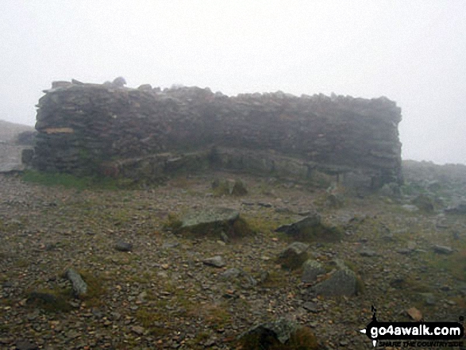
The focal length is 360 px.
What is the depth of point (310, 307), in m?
5.28
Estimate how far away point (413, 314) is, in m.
5.24
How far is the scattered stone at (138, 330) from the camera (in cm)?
449.6
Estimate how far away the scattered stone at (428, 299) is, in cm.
565.8
